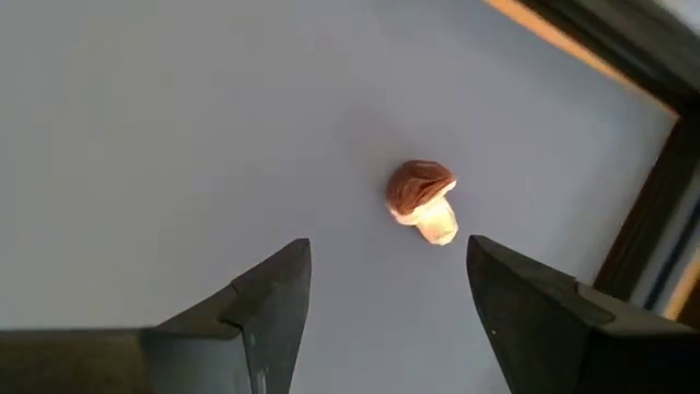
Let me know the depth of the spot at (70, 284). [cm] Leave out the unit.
13.9
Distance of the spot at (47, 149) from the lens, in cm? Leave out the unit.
13.5
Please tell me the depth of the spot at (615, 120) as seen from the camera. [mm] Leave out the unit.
173
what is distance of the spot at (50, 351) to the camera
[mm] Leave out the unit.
35
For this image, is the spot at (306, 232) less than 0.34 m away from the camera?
Yes
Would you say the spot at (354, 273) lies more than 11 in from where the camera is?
No
